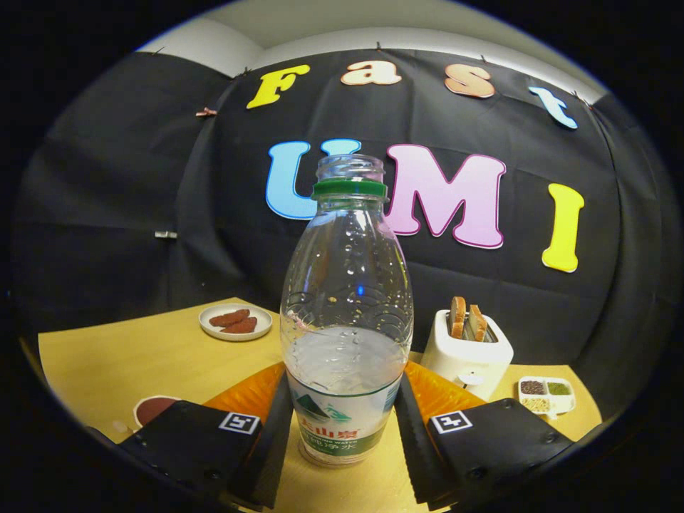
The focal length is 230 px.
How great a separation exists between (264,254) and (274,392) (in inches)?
27.86

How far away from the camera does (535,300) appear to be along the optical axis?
1.510 feet

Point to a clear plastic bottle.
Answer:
(347,298)

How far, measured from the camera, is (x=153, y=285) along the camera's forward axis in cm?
76.6

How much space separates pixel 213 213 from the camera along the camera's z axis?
2.790 feet

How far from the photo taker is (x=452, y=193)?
0.538 meters

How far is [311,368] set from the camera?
0.084 metres

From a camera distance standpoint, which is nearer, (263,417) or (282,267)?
(263,417)

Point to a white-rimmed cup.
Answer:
[151, 409]

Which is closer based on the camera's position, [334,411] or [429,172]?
[334,411]

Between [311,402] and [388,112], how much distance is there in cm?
80.3

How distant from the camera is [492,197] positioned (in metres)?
0.501

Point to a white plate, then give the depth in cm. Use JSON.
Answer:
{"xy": [236, 321], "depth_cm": 53.1}

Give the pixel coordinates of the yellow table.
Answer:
[119,355]

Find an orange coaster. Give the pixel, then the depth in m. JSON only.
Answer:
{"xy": [244, 392], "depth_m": 0.088}

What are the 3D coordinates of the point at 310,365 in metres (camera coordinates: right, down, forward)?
(-0.013, 0.051, 0.085)

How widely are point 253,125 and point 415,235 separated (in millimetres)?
826

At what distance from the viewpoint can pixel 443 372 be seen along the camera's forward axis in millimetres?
241

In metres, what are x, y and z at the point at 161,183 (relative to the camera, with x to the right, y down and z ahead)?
(-0.792, -0.377, 0.747)

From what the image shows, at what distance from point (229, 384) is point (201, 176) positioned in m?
0.968

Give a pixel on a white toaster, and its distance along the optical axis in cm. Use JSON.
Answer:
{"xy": [467, 352], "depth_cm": 23.7}

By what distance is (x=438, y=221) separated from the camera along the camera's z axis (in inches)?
21.79

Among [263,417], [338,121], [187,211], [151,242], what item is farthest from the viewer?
[187,211]
